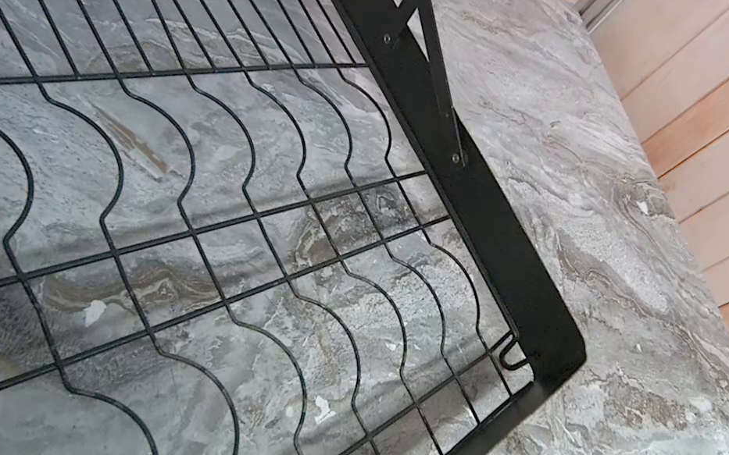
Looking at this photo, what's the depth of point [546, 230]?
46.3 centimetres or so.
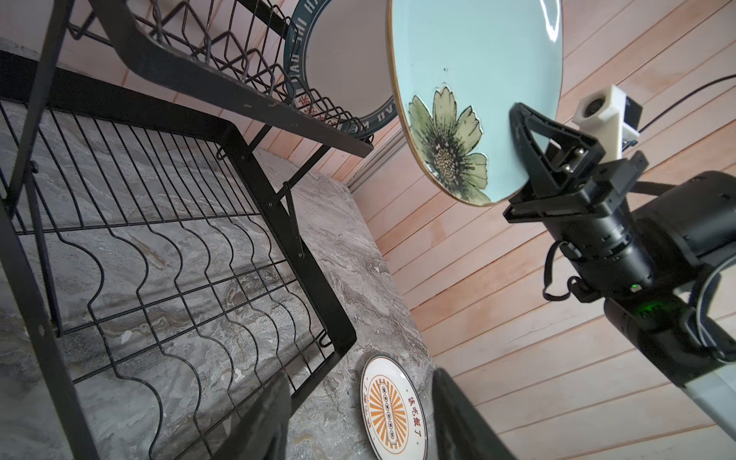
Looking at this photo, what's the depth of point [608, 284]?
25.4 centimetres or so.
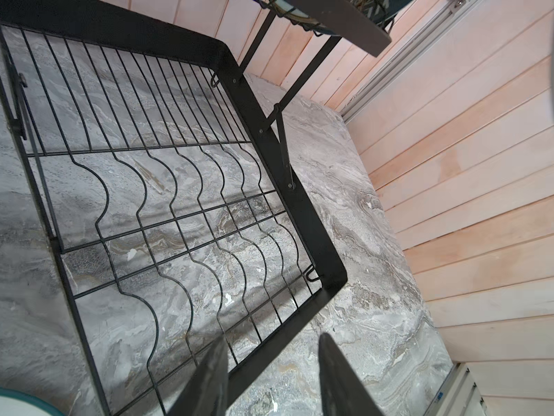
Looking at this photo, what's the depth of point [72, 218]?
22.2 centimetres or so.
